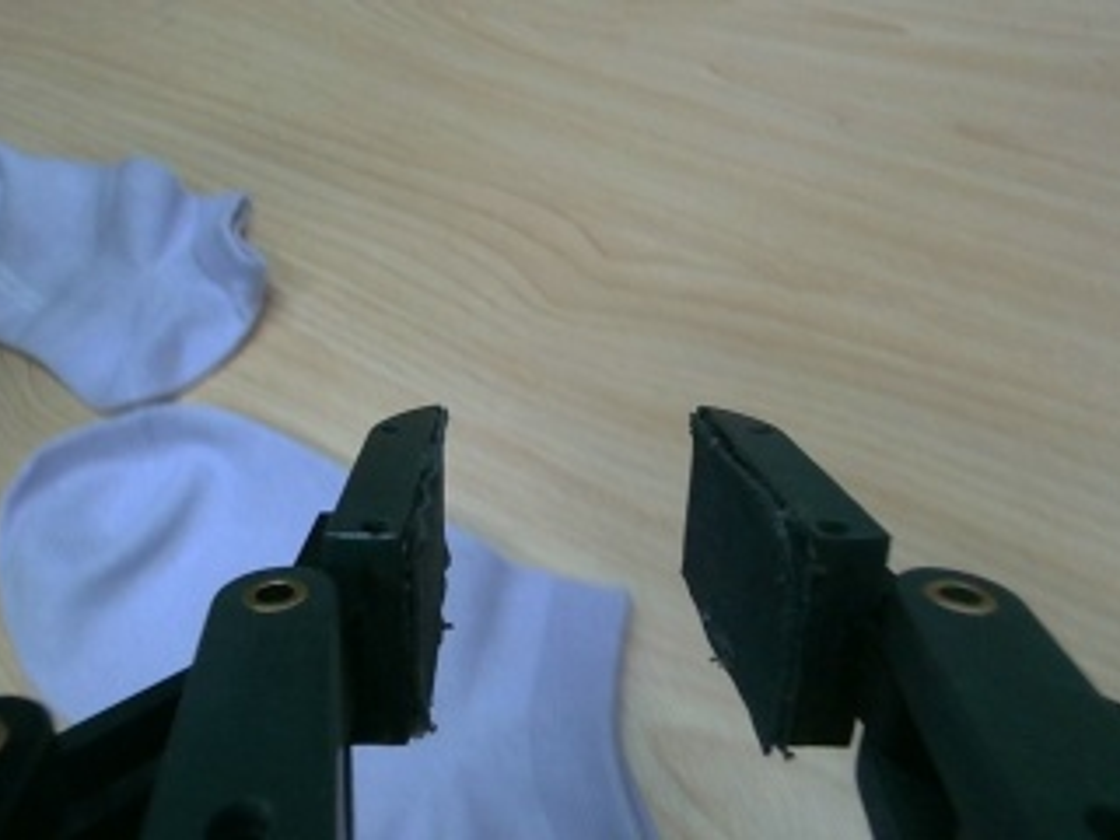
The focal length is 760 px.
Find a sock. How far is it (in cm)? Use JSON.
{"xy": [92, 267], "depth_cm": 26.0}
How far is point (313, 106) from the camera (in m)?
0.311
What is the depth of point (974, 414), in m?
0.185
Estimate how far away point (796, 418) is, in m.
0.192
